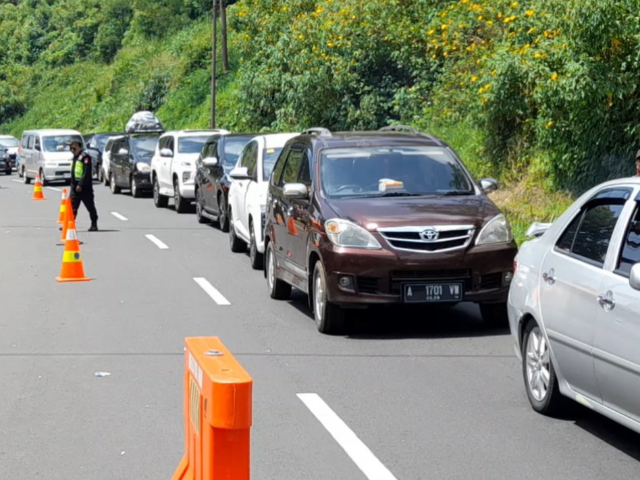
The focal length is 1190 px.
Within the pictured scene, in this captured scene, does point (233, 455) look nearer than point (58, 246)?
Yes

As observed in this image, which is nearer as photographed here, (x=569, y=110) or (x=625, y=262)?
(x=625, y=262)

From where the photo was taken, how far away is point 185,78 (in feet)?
197

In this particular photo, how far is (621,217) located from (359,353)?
3628mm

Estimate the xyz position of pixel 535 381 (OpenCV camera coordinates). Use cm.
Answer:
(140, 92, 771)

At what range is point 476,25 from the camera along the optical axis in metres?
24.7

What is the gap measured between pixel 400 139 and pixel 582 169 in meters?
7.30

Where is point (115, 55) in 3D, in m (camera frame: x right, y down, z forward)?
(-12.85, -11.60, 74.63)

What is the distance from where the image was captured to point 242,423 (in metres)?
3.47

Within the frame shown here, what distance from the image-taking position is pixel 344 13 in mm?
31429

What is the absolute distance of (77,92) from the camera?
72.2m

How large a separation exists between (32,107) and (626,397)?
243 ft

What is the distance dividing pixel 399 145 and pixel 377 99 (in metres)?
19.6

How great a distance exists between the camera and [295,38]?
109 ft

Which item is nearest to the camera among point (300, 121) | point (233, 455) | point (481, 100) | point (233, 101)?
point (233, 455)

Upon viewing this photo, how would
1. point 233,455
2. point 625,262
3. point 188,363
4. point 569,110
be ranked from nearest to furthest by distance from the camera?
point 233,455 < point 188,363 < point 625,262 < point 569,110

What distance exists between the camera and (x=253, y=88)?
122ft

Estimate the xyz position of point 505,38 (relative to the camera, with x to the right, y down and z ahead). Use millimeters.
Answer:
(3361, -3648, 21501)

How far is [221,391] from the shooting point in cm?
345

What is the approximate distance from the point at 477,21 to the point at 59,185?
20393 mm

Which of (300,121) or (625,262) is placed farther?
(300,121)

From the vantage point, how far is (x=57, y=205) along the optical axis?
29.6 meters

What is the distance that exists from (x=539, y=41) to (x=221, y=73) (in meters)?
39.7
